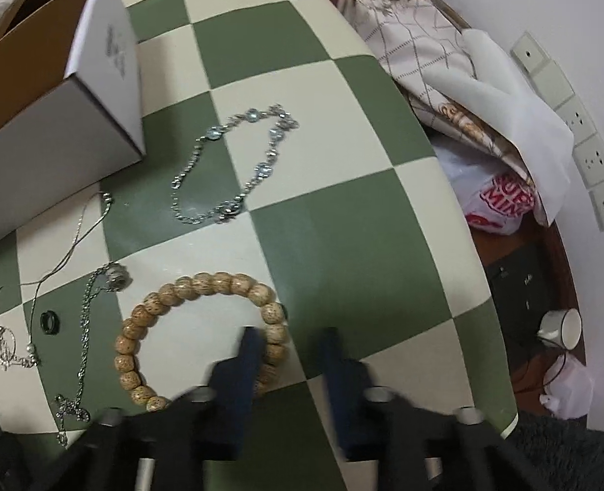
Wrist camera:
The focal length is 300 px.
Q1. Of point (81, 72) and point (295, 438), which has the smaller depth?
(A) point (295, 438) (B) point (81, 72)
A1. B

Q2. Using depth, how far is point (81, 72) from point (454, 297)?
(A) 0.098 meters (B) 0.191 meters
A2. B

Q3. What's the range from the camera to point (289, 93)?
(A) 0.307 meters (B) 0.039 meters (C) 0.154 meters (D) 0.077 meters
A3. C

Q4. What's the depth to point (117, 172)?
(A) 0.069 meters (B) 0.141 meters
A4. B

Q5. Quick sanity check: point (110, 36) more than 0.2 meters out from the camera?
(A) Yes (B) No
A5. B

